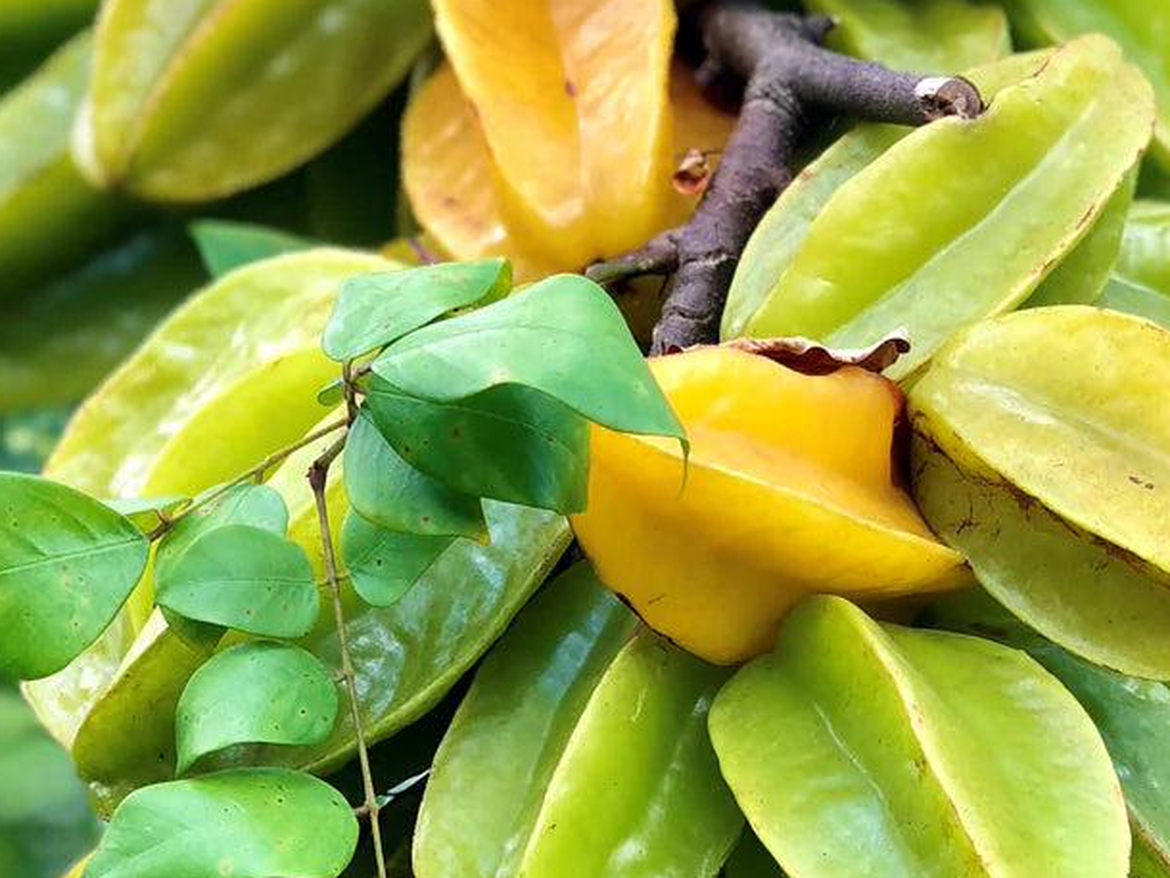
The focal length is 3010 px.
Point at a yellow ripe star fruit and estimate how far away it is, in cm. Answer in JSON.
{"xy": [756, 501], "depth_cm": 53.4}
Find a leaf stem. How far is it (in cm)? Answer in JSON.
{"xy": [351, 687], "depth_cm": 54.2}
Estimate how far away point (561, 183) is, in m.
0.626
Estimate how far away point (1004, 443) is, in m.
0.553
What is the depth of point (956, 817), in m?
0.524
